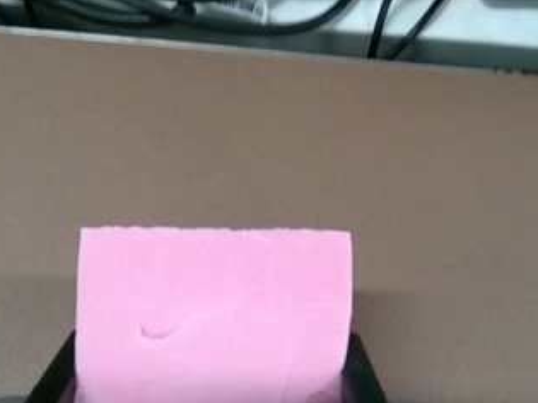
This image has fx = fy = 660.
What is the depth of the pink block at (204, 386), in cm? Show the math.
Physical size: about 5.4 cm
Endpoints: (79, 381), (340, 392)
Apparent size = sqrt((340 - 79)^2 + (392 - 381)^2) = 261 px
Depth = focal length * physical size / apparent size = 660 * 5.4 / 261 = 13.7 cm
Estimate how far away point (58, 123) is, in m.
0.228
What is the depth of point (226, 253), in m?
0.139
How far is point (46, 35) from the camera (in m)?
0.243
